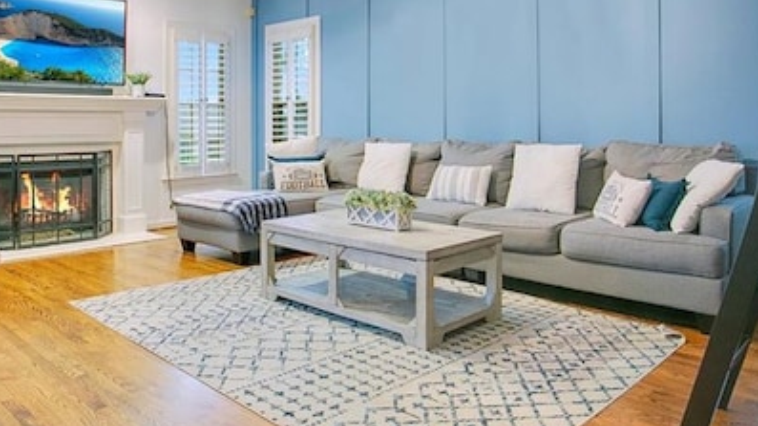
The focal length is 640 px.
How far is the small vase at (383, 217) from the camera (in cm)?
355.1
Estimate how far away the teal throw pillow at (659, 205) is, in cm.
359.4
